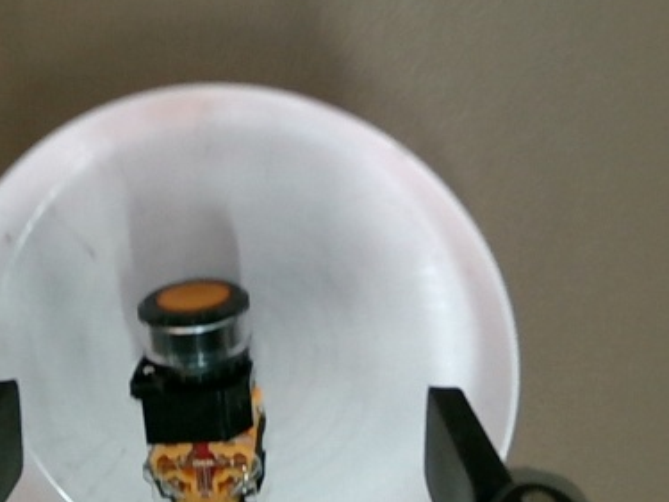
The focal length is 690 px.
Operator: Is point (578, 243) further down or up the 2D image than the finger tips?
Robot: Up.
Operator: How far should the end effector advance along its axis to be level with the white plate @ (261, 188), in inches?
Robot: 2.6 inches.
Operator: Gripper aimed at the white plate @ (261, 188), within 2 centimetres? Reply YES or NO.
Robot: NO.
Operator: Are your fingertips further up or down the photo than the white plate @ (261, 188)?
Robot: Down.
